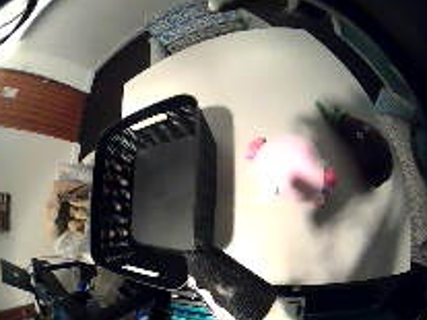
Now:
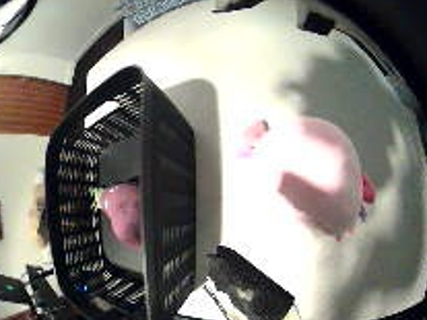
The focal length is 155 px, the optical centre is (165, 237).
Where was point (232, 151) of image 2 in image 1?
[241, 160]
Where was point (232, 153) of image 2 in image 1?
[241, 161]
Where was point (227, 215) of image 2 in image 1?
[237, 201]
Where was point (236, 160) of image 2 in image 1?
[243, 165]
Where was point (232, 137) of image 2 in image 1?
[241, 150]
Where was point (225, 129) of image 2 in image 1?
[237, 145]
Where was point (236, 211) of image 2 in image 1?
[243, 198]
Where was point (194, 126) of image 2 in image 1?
[216, 142]
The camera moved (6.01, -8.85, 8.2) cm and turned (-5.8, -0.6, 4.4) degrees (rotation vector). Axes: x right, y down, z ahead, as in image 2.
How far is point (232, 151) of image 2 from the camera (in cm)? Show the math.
Match in image 1: (241, 160)
Lens distortion: too large to triangulate
Estimated depth: about 19.9 cm
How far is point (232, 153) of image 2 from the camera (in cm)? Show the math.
Match in image 1: (241, 161)
Lens distortion: too large to triangulate
Estimated depth: about 20.0 cm
